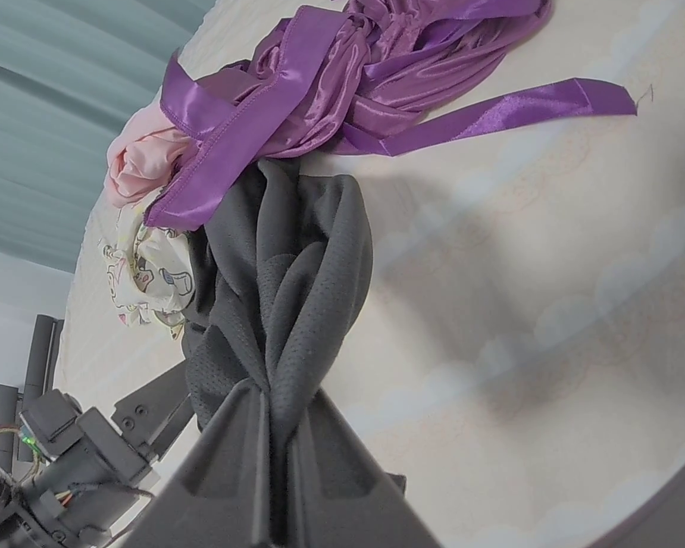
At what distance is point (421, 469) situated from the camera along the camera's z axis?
0.467 ft

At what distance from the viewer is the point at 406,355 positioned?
0.530 ft

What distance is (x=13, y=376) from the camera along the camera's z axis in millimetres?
1588

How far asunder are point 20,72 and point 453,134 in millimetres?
1867

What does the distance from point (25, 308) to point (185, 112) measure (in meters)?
2.872

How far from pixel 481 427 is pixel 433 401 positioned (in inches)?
1.00

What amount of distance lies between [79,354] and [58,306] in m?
2.089

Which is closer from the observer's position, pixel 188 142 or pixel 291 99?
pixel 291 99

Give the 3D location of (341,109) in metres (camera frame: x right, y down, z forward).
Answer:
(0.003, -0.107, 0.186)

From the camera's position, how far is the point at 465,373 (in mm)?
142

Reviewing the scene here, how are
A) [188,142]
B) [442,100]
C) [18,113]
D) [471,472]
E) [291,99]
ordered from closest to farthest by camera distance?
[471,472], [442,100], [291,99], [188,142], [18,113]

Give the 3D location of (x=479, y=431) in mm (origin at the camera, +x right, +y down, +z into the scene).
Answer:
(63, 70, 132)

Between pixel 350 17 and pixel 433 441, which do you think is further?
pixel 350 17

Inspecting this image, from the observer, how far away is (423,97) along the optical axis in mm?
167

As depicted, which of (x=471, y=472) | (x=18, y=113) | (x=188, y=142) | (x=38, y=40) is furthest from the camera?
(x=18, y=113)

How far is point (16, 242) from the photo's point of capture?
5.239 feet

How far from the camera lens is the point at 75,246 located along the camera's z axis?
1.902m

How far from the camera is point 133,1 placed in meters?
0.764

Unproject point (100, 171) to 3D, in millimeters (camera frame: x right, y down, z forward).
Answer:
(-1465, -591, 1433)

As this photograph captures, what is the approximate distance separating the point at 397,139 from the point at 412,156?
1.4cm

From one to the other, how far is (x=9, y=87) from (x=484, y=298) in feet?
6.541

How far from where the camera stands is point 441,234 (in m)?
0.162

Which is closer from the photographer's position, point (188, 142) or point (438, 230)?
point (438, 230)
